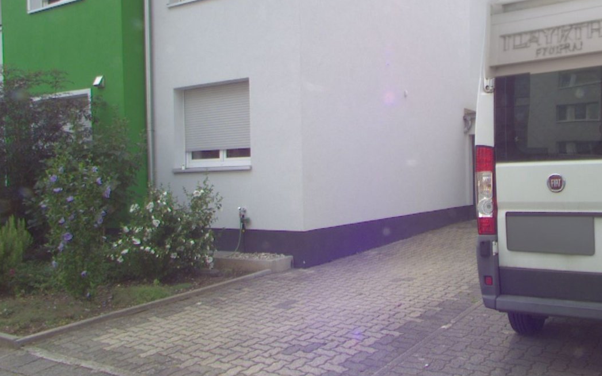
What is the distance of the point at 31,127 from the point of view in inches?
373

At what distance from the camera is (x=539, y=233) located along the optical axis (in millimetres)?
3642

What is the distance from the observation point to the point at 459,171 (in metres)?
12.8

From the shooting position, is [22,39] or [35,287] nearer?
[35,287]

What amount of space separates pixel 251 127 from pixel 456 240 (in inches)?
175

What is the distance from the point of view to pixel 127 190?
853cm

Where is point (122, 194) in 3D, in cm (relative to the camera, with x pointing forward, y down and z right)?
(811, 8, -243)

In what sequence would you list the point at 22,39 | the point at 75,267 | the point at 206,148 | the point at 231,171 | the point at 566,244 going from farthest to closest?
the point at 22,39, the point at 206,148, the point at 231,171, the point at 75,267, the point at 566,244

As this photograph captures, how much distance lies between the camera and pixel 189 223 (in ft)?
24.6

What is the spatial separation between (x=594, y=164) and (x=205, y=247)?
537 centimetres

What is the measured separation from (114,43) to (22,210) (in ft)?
9.59

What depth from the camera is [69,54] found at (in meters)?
10.4

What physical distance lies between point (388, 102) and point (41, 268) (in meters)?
5.95

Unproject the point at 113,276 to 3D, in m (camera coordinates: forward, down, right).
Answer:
(7.78, 1.12, -2.43)

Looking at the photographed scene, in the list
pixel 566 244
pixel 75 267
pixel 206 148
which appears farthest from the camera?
pixel 206 148

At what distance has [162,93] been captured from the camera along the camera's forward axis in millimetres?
9826

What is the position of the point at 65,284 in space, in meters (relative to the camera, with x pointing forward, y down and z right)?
(7.32, 1.13, -2.84)

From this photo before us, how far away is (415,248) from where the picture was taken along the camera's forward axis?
9.57 m

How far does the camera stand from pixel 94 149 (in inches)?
332

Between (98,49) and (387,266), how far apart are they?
19.7 ft

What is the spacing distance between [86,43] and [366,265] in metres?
6.08

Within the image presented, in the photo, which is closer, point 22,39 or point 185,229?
point 185,229

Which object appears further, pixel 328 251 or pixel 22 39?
pixel 22 39
